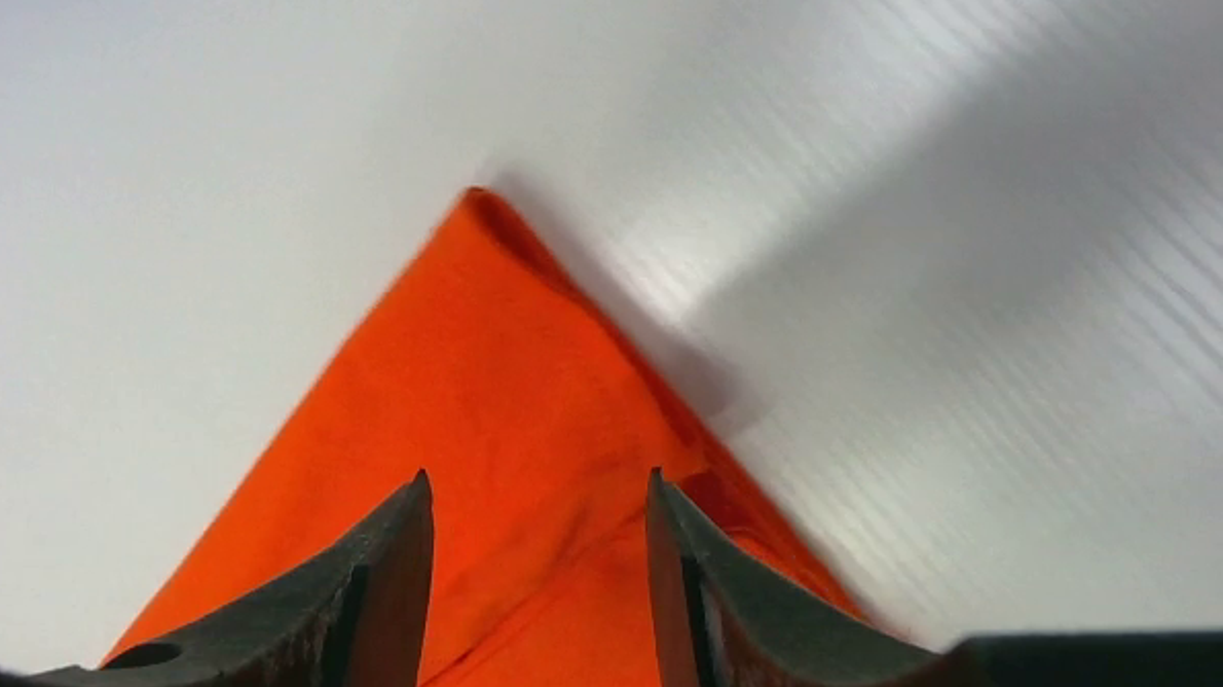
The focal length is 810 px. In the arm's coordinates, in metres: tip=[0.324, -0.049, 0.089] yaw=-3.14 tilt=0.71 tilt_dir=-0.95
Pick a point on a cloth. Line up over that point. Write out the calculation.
Cloth: pixel (506, 414)
Spot straight below the gripper: (669, 395)
Error right in the picture: about -0.048 m
Error up in the picture: about -0.011 m
Picture right, in the arm's axes = (cos(yaw), sin(yaw)) = (cos(-3.14), sin(-3.14)) = (-1.000, -0.002)
Picture up, in the arm's axes = (-sin(yaw), cos(yaw)) = (0.002, -1.000)
Move = error right * picture right + error up * picture up = -0.048 * (-1.000, -0.002) + (-0.011) * (0.002, -1.000) = (0.048, 0.011) m
Target = tip + move = (0.324, -0.049) + (0.048, 0.011) = (0.372, -0.038) m
Length of the move = sqrt(0.048^2 + 0.011^2) = 0.049 m
Lined up to begin with (within 0.02 m)? 0.049 >= 0.02, so no
